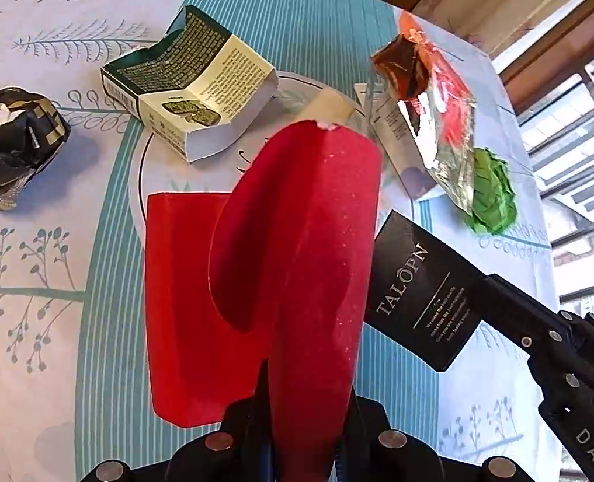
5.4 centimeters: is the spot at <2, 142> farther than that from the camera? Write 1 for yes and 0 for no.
1

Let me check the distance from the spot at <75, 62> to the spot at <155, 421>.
25.0 centimeters

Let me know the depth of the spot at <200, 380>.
11.6 centimeters

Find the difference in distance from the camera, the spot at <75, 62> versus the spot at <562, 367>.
10.3 centimeters

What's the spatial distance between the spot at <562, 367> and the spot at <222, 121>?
21.0 centimeters

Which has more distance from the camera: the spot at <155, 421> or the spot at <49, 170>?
the spot at <49, 170>

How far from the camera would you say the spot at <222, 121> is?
20.1 centimeters

